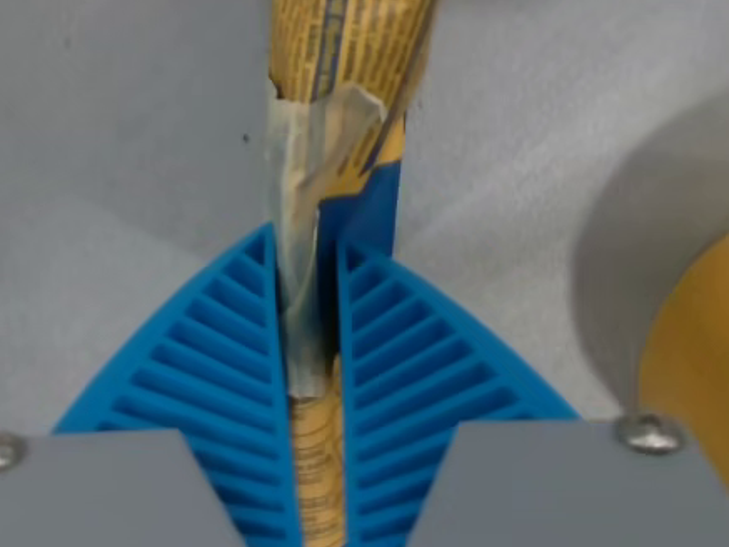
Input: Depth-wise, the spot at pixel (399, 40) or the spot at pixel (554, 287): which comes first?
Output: the spot at pixel (399, 40)
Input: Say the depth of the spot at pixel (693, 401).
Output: 20.5 centimeters
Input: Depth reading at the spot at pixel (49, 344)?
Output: 22.0 centimeters
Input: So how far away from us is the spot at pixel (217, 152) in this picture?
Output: 20.4 centimeters
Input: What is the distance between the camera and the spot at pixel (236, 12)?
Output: 19.3 centimeters
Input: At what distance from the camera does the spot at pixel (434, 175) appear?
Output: 20.9 centimeters
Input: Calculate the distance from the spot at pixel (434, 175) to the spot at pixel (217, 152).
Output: 4.5 centimeters
